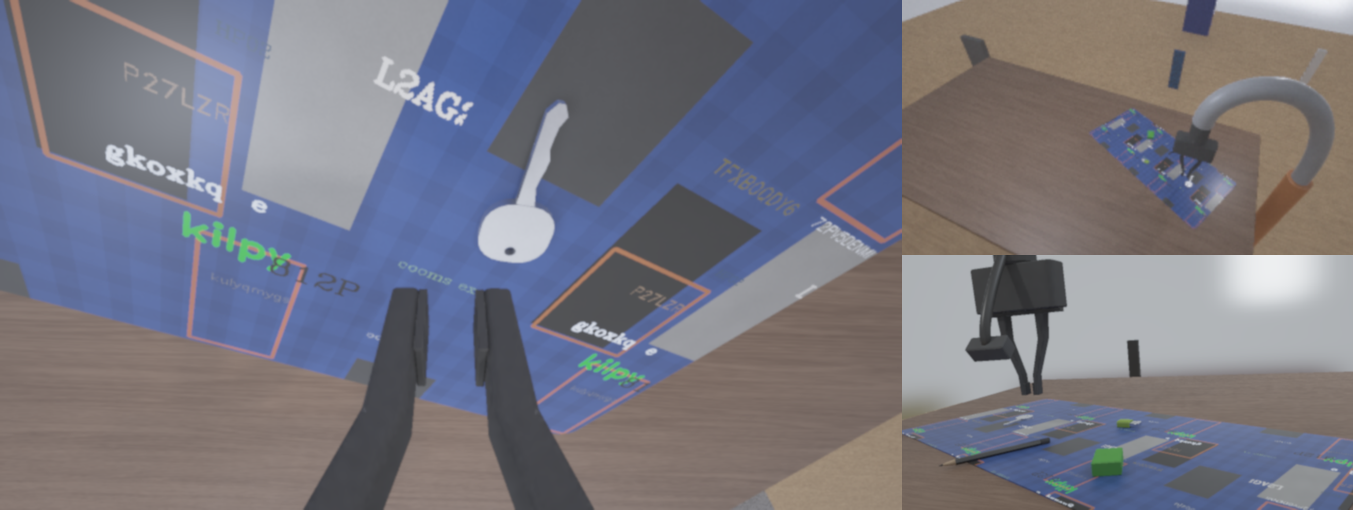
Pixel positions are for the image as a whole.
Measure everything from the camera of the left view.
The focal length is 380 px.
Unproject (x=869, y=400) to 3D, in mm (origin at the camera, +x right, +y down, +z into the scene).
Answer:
(224, 78, 206)

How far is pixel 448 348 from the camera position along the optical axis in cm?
17.5

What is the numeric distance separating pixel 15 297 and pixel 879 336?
36.7 cm

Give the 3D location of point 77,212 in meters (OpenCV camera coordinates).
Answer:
(-0.123, -0.014, 0.127)

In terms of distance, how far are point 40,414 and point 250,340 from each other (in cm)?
17.3

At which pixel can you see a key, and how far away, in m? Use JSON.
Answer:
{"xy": [523, 212], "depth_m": 0.120}

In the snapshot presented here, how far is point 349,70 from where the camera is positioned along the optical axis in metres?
0.096

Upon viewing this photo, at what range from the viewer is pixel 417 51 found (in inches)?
3.67

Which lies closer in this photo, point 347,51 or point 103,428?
point 347,51

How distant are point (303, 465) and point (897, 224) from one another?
0.337 metres

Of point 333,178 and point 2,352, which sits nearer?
point 333,178

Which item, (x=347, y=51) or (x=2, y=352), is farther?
(x=2, y=352)

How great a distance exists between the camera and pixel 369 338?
17.1cm

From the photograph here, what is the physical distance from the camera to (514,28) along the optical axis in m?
0.090

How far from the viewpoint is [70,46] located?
0.093 metres

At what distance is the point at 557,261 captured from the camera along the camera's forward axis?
139mm

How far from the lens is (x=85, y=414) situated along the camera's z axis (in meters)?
0.228

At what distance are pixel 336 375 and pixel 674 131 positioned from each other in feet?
0.576
